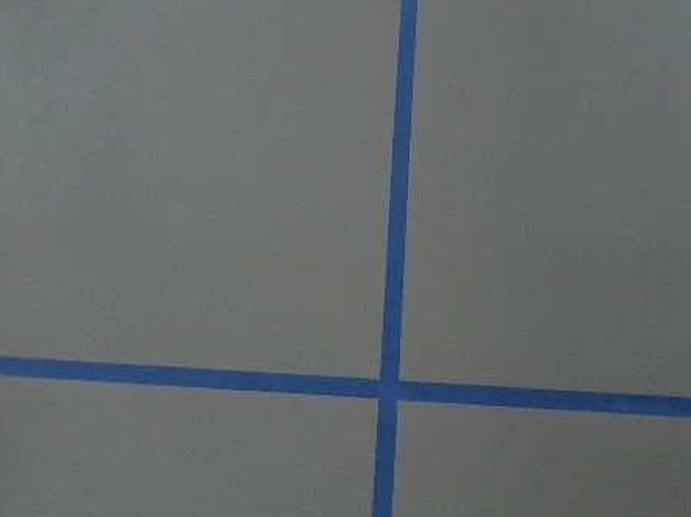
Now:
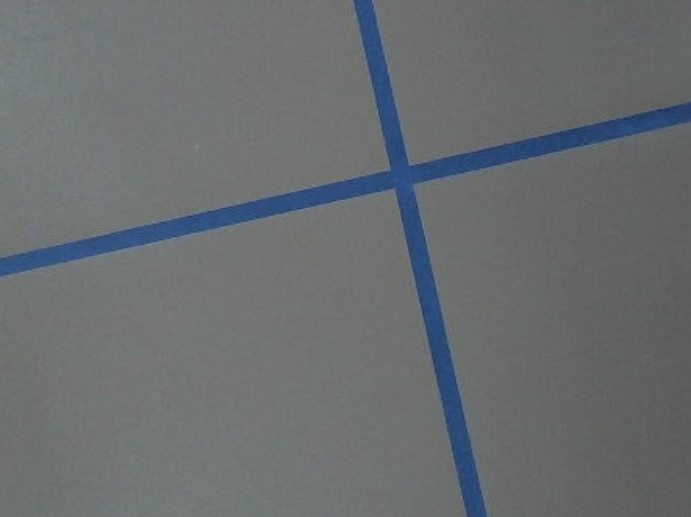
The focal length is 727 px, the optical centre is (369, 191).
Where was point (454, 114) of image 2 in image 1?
[455, 342]
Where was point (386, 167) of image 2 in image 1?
[376, 376]
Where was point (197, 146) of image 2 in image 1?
[199, 299]
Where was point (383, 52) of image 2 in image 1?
[404, 260]
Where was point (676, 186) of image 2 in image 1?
[658, 480]
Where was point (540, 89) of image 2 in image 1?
[546, 341]
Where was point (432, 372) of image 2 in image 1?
out of view
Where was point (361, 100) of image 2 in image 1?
[370, 301]
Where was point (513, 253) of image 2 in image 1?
[478, 503]
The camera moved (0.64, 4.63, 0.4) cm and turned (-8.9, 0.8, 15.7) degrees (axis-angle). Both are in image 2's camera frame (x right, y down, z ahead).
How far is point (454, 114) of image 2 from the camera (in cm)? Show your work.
Same point in image 1: (455, 342)
Lens distortion: small
With the camera's turn undone = (455, 342) rotated by (8.9, -0.8, -15.7) degrees = (465, 201)
Shift in y = 201 − 114 = 87 px
Pixels from centre = 201 − 191 = 10 px
Depth = (focal length × move down − pixels from centre × move ahead) / shift = (727 × 4.63 − 10 × 0.4) / 87 = (3366.01 − 4) / 87 = 3362.01 / 87 = 38.6 cm
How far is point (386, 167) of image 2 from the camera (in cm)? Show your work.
Same point in image 1: (376, 376)
Lens distortion: small
With the camera's turn undone = (376, 376) rotated by (8.9, -0.8, -15.7) degrees = (399, 254)
Shift in y = 254 − 167 = 87 px
Pixels from centre = 254 − 191 = 63 px
Depth = (focal length × move down − pixels from centre × move ahead) / shift = (727 × 4.63 − 63 × 0.4) / 87 = (3366.01 − 25.2) / 87 = 3340.81 / 87 = 38.4 cm
